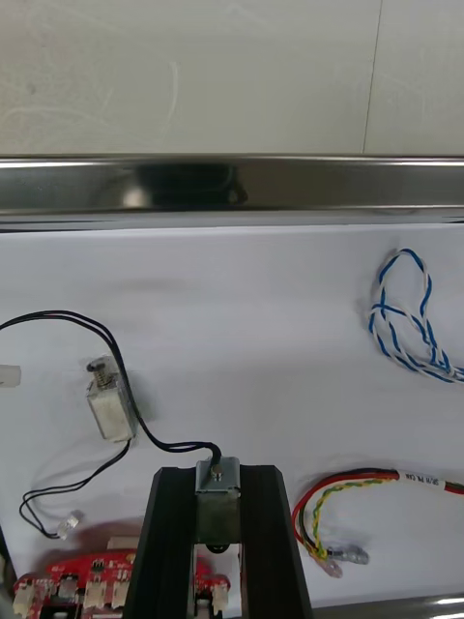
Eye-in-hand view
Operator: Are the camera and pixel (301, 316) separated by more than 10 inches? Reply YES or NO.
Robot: NO.
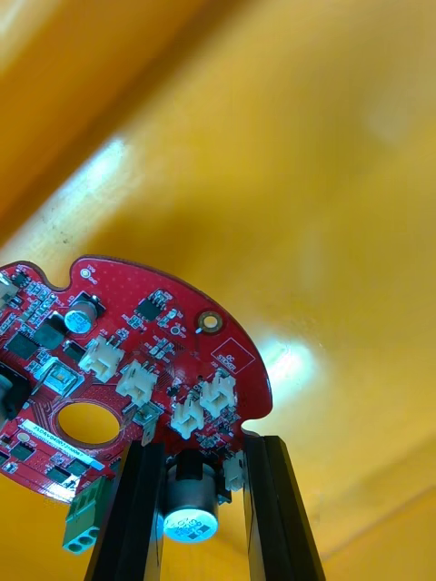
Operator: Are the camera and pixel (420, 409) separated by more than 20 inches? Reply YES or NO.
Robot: NO.
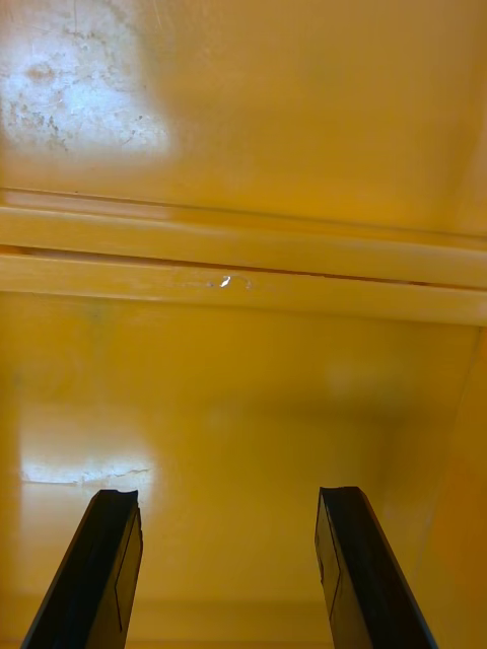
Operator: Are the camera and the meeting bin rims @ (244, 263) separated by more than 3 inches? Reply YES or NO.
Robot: YES.
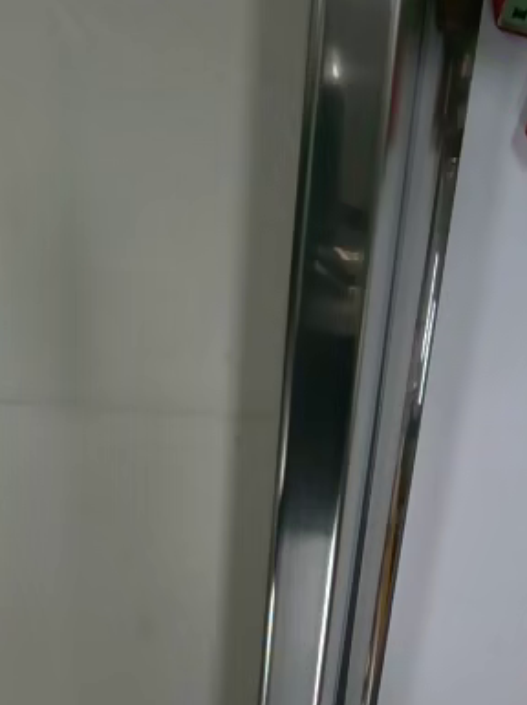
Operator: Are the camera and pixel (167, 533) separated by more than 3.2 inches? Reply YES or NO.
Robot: YES.
